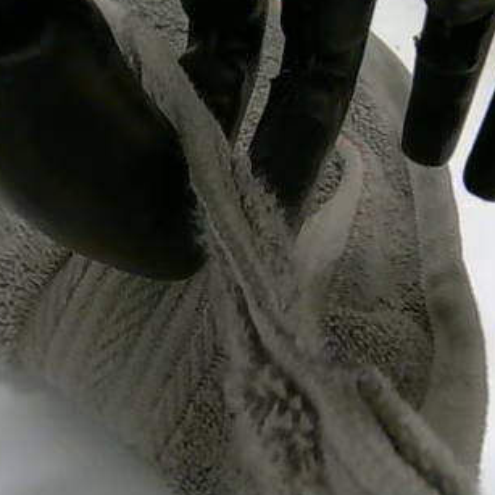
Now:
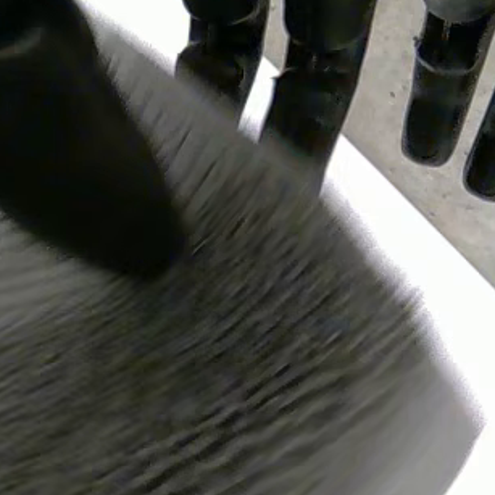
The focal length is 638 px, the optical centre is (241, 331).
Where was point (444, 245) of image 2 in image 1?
out of view
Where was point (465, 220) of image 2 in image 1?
out of view
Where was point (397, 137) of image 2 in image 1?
out of view
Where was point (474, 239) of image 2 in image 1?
out of view
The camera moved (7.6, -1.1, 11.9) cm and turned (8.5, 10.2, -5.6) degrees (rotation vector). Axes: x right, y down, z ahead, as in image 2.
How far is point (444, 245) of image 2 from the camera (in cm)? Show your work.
Match in image 1: out of view, so can't triangulate
Depth by eye ≈ 53.5 cm
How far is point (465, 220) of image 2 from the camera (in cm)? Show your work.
Match in image 1: out of view, so can't triangulate
Depth by eye ≈ 54.5 cm
